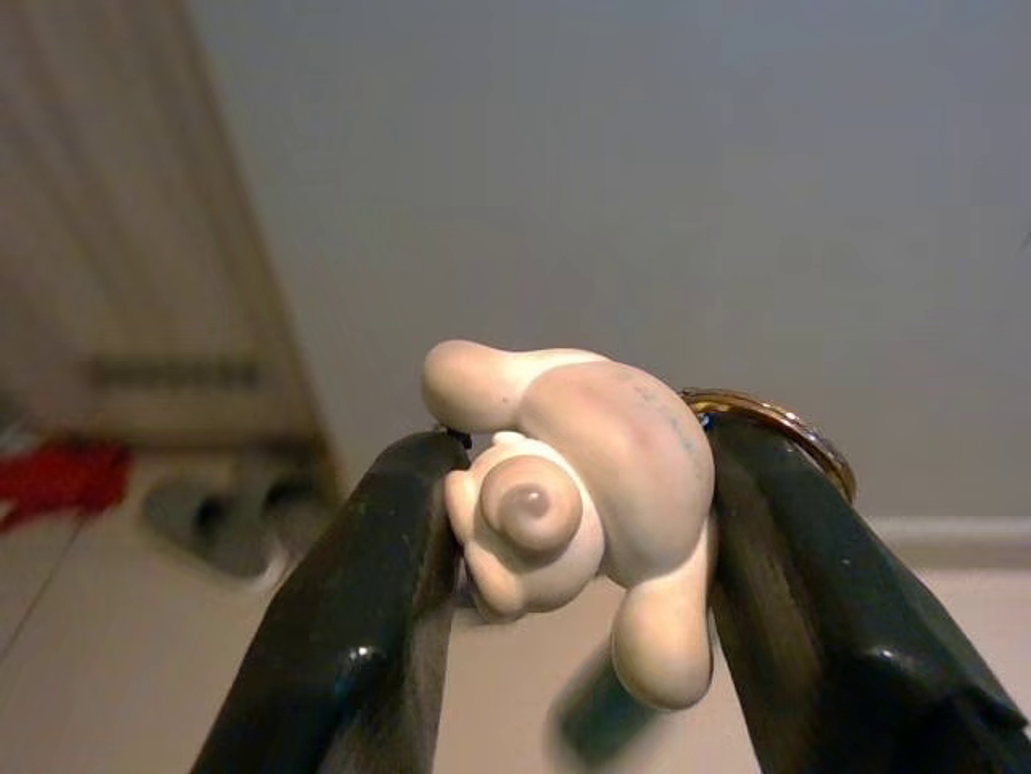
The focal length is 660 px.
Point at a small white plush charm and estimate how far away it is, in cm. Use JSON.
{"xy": [592, 482], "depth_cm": 7.9}
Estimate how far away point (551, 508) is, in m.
0.075
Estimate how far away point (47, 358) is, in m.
0.837
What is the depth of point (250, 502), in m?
0.850
